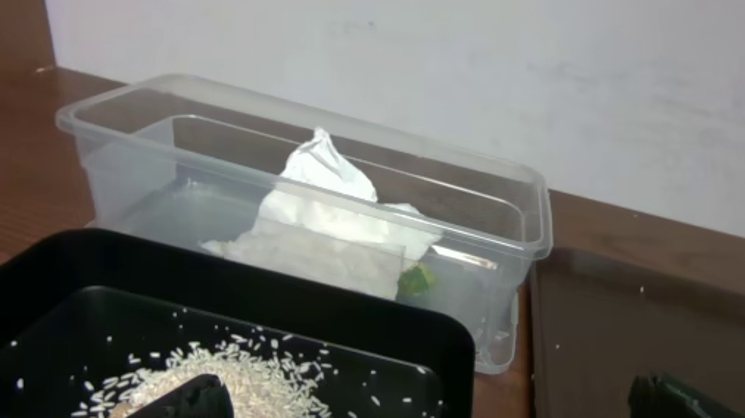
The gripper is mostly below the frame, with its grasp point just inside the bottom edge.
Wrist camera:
How far do I need to slide sideways to line up with the black tray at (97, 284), in mm? Answer in JSON. Use signs: + is right. -> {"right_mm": -221}
Going 300 mm along the direction the fingers point: short of the black tray still? Answer in JSON. -> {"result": false}
